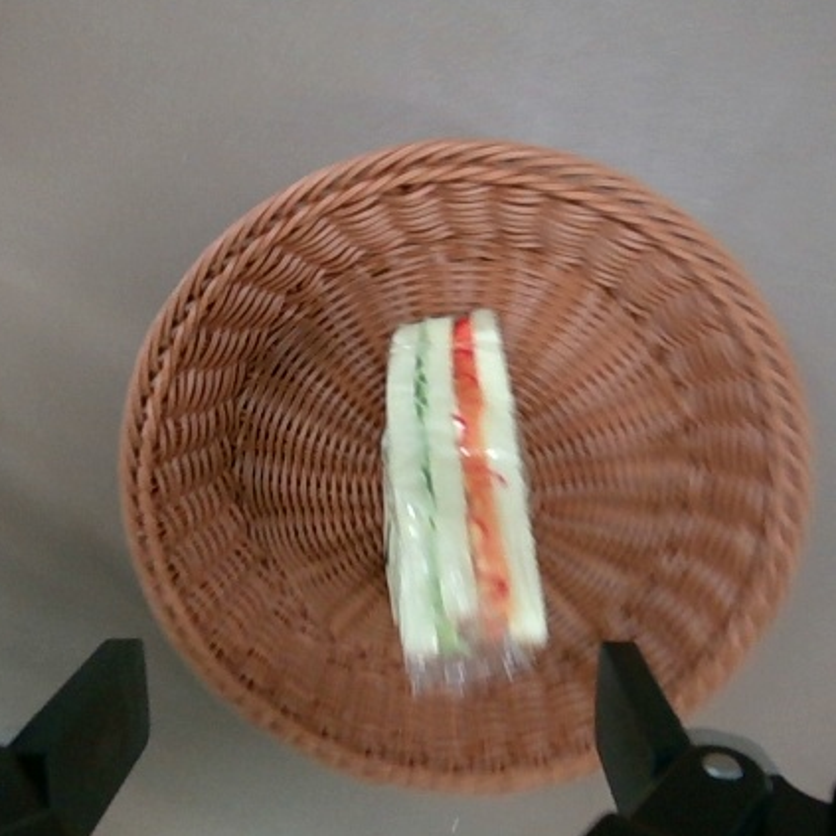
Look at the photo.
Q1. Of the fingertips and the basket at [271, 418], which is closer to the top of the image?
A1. the basket at [271, 418]

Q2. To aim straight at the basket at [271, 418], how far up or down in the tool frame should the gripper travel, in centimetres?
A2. up 1.3 cm

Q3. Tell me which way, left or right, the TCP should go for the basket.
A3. left

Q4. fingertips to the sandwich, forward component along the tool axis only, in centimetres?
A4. about 11.9 cm

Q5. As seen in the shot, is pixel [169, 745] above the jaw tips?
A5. no

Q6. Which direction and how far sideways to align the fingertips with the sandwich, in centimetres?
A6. right 2.2 cm

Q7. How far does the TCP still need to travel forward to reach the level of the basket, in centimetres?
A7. about 20.9 cm

